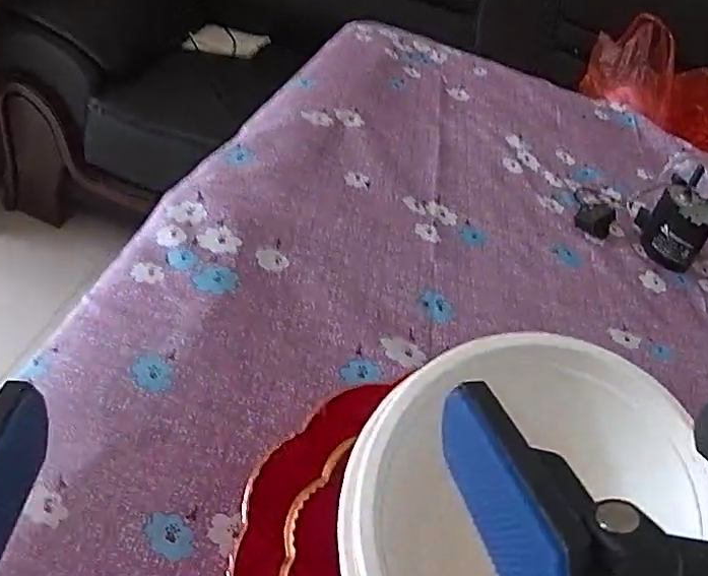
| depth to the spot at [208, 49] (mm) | 1352 |
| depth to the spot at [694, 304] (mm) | 484 |
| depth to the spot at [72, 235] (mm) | 1385 |
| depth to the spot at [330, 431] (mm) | 273 |
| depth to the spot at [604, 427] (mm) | 249 |
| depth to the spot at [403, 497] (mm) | 207 |
